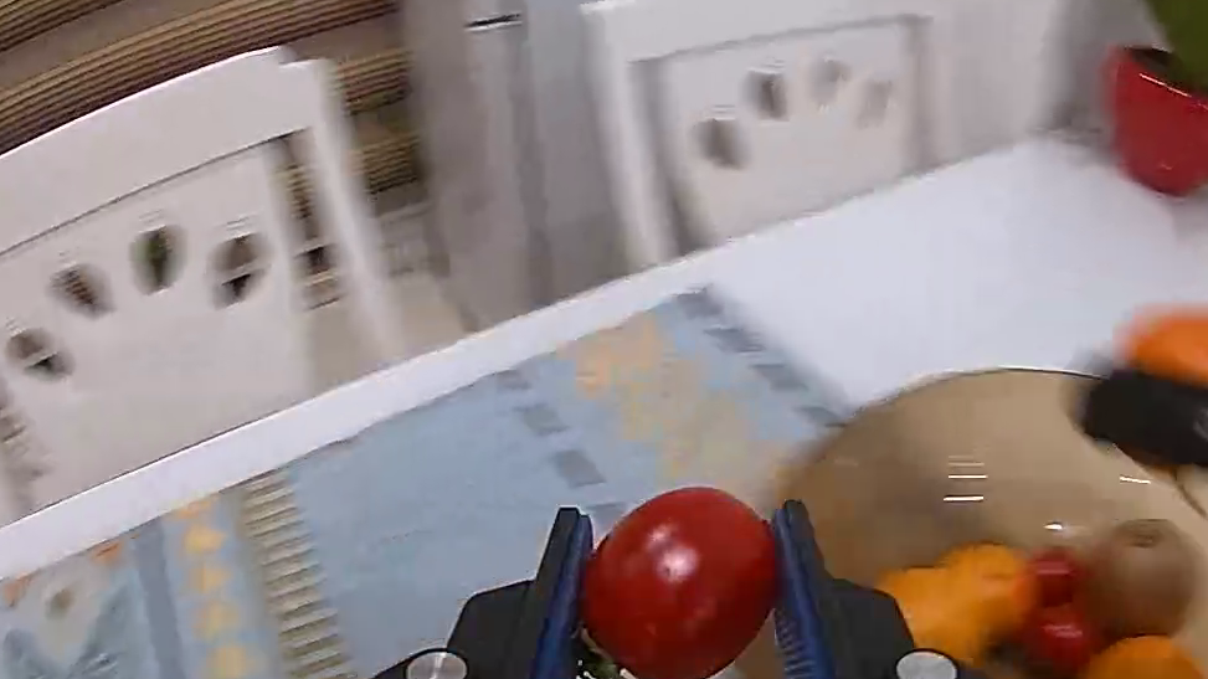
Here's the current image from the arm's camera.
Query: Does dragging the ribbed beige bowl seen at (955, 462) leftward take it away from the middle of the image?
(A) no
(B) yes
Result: A
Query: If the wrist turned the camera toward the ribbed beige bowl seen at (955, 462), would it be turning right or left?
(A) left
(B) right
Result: B
